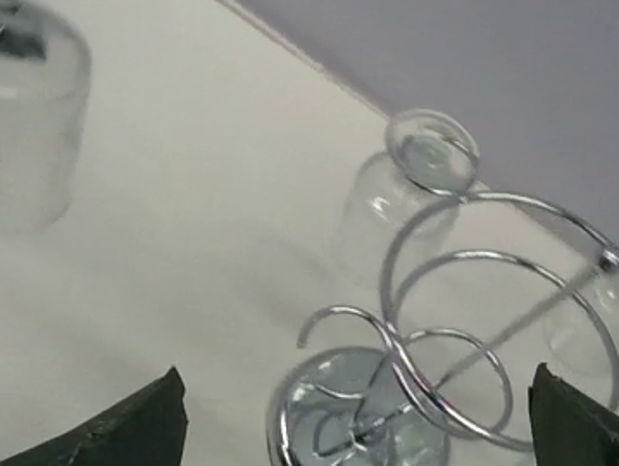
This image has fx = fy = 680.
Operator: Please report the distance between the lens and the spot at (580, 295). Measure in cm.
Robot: The distance from the camera to the spot at (580, 295) comes out to 38.7 cm.
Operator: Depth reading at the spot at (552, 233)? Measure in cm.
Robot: In this image, the depth of the spot at (552, 233) is roughly 68.4 cm.
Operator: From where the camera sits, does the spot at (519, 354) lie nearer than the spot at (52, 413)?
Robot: No.
